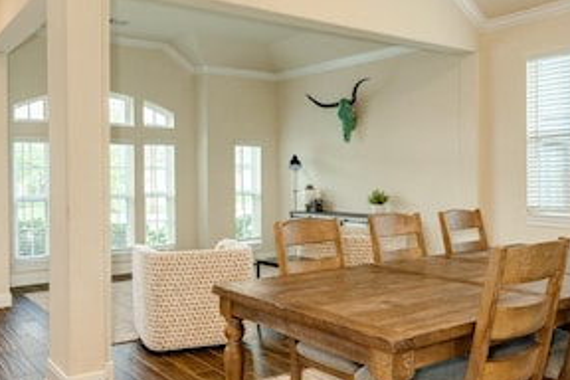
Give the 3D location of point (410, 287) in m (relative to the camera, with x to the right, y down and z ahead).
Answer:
(0.53, 0.42, 2.50)

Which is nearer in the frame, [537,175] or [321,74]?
[537,175]

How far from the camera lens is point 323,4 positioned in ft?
14.0

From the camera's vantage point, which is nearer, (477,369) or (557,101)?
(477,369)

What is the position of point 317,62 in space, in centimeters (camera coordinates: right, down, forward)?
(43, -169, 769)

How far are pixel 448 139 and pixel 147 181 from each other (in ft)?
13.1

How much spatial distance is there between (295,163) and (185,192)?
1.60 metres

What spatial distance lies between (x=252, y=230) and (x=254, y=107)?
1.77 meters

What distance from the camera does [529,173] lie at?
5326 mm

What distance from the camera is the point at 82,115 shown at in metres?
3.32

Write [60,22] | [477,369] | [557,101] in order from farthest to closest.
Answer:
[557,101] > [60,22] > [477,369]

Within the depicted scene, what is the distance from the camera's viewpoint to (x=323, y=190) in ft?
25.6

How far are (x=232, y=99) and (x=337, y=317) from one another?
6398 mm

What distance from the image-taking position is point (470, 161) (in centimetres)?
568

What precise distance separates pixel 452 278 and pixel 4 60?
4.71 metres

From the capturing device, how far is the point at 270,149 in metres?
8.53

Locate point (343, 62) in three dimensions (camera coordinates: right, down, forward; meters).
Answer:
(0.73, -1.61, 7.34)

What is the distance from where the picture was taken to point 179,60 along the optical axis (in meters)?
7.87

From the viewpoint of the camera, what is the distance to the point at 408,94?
253 inches

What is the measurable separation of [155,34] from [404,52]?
3104mm

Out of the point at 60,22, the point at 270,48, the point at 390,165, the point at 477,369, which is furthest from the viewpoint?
the point at 270,48

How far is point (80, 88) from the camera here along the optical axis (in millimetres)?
3301

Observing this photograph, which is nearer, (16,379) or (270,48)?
(16,379)
